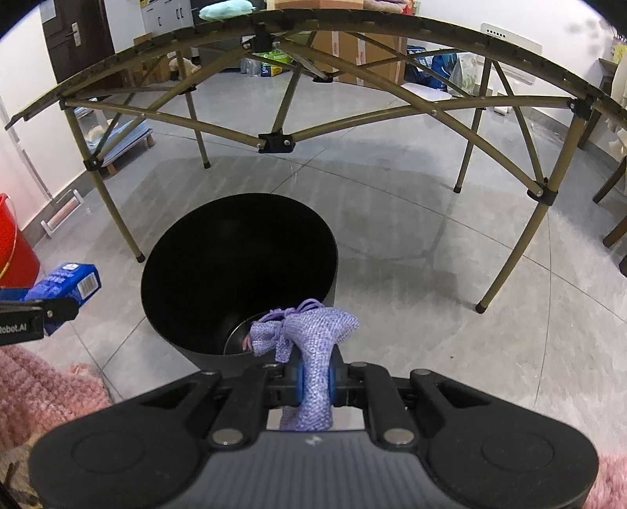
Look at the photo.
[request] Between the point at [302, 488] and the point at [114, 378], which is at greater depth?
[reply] The point at [114, 378].
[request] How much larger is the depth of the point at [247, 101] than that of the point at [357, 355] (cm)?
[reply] Approx. 79.1 centimetres.
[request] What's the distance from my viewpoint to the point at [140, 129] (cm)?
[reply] Approx. 97.7 centimetres.
